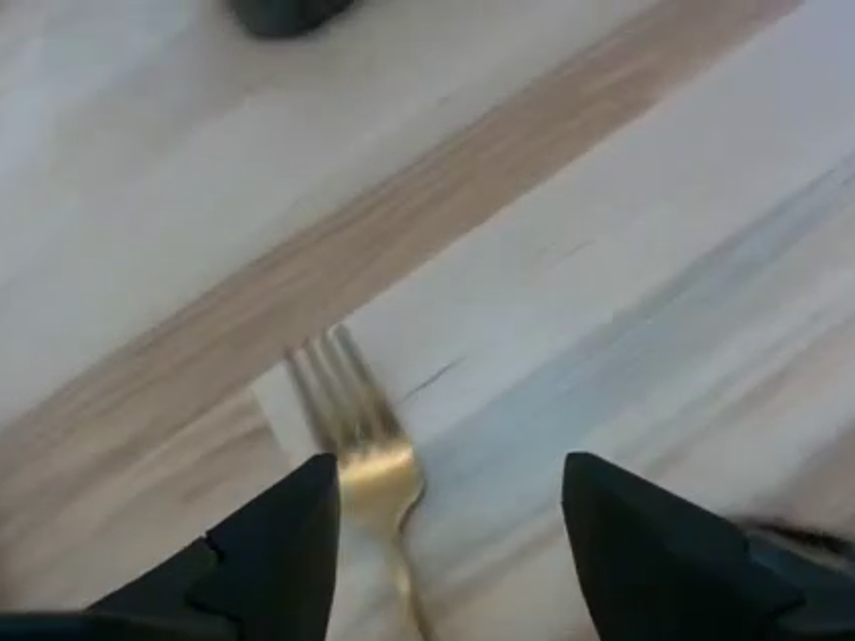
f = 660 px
Do the jaws appear to the left of the gold fork at [352, 421]?
nope

Along the gripper's pointing axis, does a displacement of 10 cm bring the fingertips beyond the plane level with the gold fork at [352, 421]?
yep

